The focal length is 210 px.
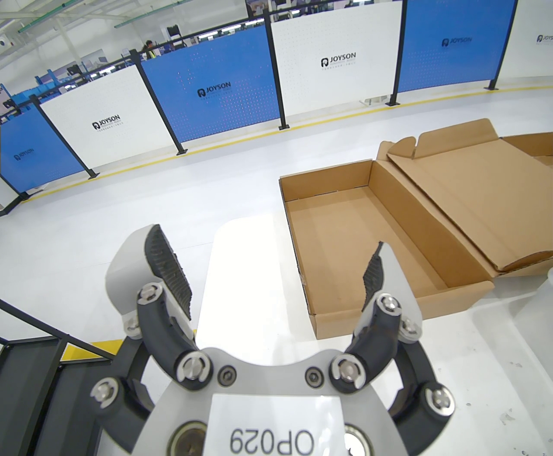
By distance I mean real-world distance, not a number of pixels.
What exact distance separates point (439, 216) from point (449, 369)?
8.08 inches

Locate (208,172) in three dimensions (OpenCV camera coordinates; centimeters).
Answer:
(-64.1, -64.3, 224.1)

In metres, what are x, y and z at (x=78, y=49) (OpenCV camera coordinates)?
(-3.037, -2.934, 2.931)

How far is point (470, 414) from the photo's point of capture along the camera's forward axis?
7.35 inches

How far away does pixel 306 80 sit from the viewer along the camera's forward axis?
7.858 ft

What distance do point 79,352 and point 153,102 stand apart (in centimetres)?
277.3

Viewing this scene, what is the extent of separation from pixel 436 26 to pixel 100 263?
4073 millimetres

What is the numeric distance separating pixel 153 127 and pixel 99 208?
1.31 meters

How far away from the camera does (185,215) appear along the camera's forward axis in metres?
1.77

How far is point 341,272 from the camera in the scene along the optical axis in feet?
1.10

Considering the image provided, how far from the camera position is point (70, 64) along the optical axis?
120.72 inches

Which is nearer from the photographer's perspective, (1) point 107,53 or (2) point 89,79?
(2) point 89,79

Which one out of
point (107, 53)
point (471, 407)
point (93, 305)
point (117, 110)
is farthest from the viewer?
point (107, 53)

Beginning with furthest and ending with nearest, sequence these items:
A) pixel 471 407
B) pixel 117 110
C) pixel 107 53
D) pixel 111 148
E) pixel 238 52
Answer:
1. pixel 107 53
2. pixel 111 148
3. pixel 117 110
4. pixel 238 52
5. pixel 471 407

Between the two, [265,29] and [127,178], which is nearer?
[265,29]

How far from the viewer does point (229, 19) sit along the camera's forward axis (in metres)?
2.83

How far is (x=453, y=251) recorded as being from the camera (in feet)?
0.90

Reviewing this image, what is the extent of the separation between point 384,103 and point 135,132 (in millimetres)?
3362

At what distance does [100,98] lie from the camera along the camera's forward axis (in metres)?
2.38

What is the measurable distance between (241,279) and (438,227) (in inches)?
12.60

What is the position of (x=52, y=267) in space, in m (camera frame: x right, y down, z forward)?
(-1.793, 0.291, 1.606)

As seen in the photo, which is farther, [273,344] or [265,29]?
[265,29]

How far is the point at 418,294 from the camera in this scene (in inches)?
11.41
